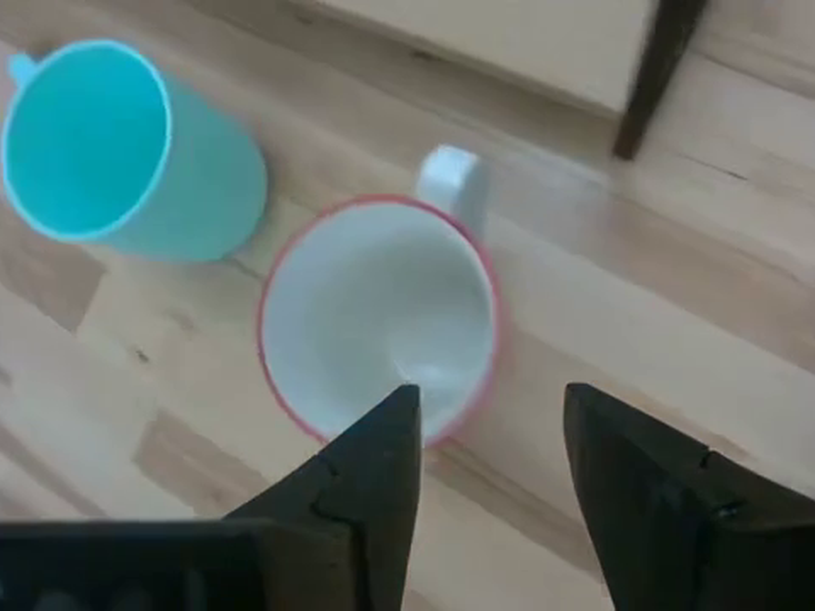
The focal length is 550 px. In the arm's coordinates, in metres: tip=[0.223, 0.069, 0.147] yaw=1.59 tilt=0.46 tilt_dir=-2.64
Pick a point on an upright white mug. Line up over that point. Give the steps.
Upright white mug: at (379, 323)
Where the gripper would land: (536, 361)
Gap right in the picture ≈ -0.050 m
Gap up in the picture ≈ 0.017 m
Picture right, in the arm's axes = (cos(yaw), sin(yaw)) = (cos(1.59), sin(1.59)) = (-0.019, 1.000)
Picture up, in the arm's axes = (-sin(yaw), cos(yaw)) = (-1.000, -0.019)
Move = gap right · picture right + gap up · picture up = -0.050 · (-0.019, 1.000) + 0.017 · (-1.000, -0.019) = (-0.016, -0.050) m
Goal = tip + move = (0.223, 0.069) + (-0.016, -0.050) = (0.207, 0.019) m
Distance to move = √((-0.016)² + (-0.050)²) = 0.052 m
Lined up before moving (within 0.02 m)? 0.052 ≥ 0.02, so no
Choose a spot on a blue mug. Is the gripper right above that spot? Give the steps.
Blue mug: at (124, 153)
Where the gripper would land: (536, 361)
Gap right in the picture ≈ -0.203 m
Gap up in the picture ≈ 0.104 m
Picture right, in the arm's axes = (cos(yaw), sin(yaw)) = (cos(1.59), sin(1.59)) = (-0.019, 1.000)
Picture up, in the arm's axes = (-sin(yaw), cos(yaw)) = (-1.000, -0.019)
Move = gap right · picture right + gap up · picture up = -0.203 · (-0.019, 1.000) + 0.104 · (-1.000, -0.019) = (-0.100, -0.205) m
Goal = tip + move = (0.223, 0.069) + (-0.100, -0.205) = (0.123, -0.136) m
Distance to move = √((-0.100)² + (-0.205)²) = 0.228 m
Lined up (within 0.02 m)? 0.228 ≥ 0.02, so no
